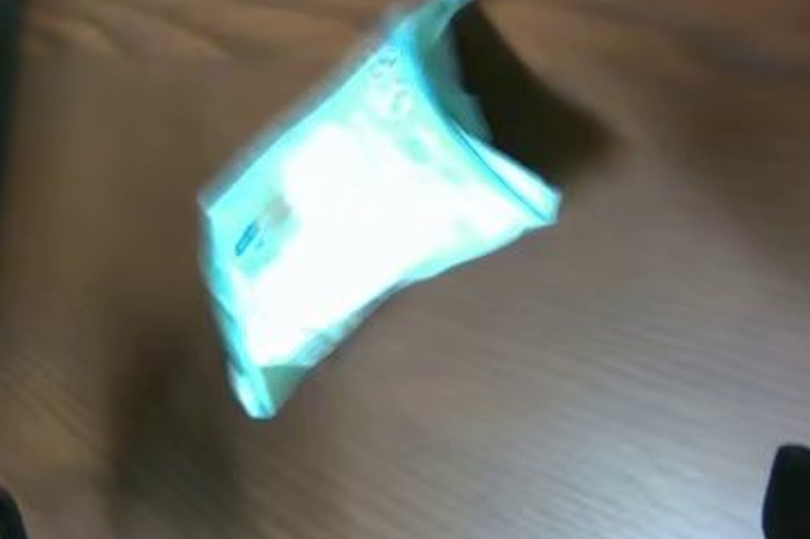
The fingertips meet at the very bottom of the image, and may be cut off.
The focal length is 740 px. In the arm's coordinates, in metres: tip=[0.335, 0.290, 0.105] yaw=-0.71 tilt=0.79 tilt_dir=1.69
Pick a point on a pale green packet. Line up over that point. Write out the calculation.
Pale green packet: at (369, 195)
Where the gripper would land: (643, 427)
Gap right in the picture ≈ -0.061 m
Gap up in the picture ≈ 0.061 m
Picture right, in the arm's axes = (cos(yaw), sin(yaw)) = (cos(-0.71), sin(-0.71)) = (0.758, -0.652)
Picture up, in the arm's axes = (-sin(yaw), cos(yaw)) = (0.652, 0.758)
Move = gap right × picture right + gap up × picture up = -0.061 × (0.758, -0.652) + 0.061 × (0.652, 0.758) = (-0.006, 0.086) m
Goal = tip + move = (0.335, 0.290) + (-0.006, 0.086) = (0.329, 0.376) m
Length of the move = √((-0.006)² + 0.086²) = 0.086 m
Lined up before moving (within 0.02 m)? 0.086 ≥ 0.02, so no
